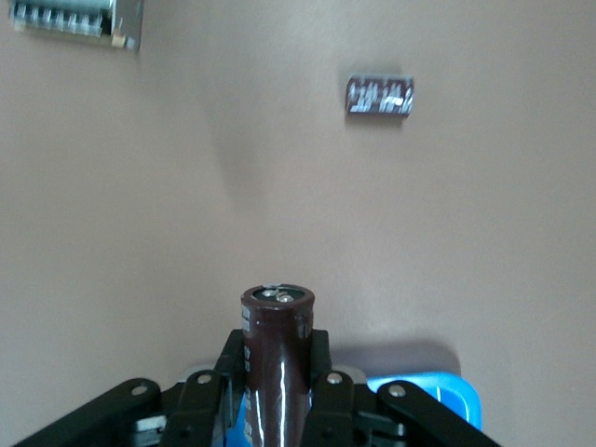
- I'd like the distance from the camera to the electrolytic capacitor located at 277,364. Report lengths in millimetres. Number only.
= 136
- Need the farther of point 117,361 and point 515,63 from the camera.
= point 117,361
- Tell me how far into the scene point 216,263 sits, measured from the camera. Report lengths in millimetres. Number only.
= 315
